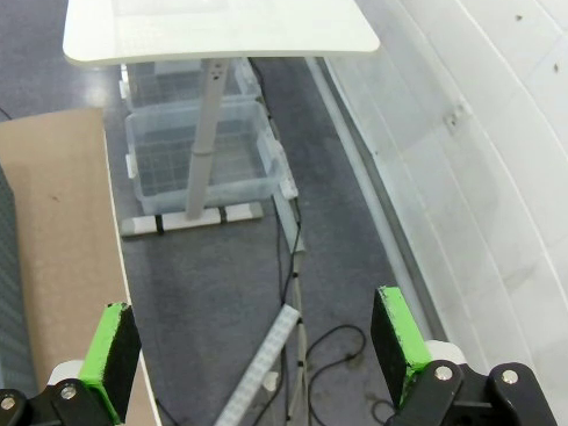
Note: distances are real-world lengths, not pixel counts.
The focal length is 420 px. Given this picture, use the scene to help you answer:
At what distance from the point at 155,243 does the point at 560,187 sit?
4.099 ft

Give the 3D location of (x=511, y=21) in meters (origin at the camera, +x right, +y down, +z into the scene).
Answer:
(0.611, -0.503, 0.928)

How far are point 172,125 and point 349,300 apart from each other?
2.975ft

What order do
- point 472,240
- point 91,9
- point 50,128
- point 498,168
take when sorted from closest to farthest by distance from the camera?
1. point 50,128
2. point 91,9
3. point 498,168
4. point 472,240

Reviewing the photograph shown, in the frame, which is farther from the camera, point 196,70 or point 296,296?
point 196,70

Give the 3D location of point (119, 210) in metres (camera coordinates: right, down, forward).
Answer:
(-0.581, -0.005, 1.413)

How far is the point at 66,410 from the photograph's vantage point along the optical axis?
3.18 inches

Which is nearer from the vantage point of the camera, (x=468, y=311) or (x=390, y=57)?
(x=468, y=311)

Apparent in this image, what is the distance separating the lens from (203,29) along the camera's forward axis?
0.677 m

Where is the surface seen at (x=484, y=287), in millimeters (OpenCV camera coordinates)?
(629, 237, 1210)

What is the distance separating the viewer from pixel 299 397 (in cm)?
126.0

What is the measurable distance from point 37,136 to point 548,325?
48.78 inches

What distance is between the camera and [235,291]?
1.387m

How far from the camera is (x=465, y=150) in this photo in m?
1.215

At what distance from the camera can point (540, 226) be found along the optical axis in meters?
0.979

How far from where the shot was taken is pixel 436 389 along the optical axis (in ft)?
0.287

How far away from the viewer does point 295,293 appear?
56.25 inches

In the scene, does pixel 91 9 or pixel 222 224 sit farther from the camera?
pixel 222 224

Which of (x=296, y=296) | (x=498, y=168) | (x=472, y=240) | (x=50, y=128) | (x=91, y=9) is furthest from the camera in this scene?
(x=296, y=296)

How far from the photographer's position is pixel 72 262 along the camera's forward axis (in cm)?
44.1

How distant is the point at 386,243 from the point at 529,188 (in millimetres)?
674

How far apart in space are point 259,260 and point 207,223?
0.739 feet

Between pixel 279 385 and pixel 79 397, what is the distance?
4.212ft
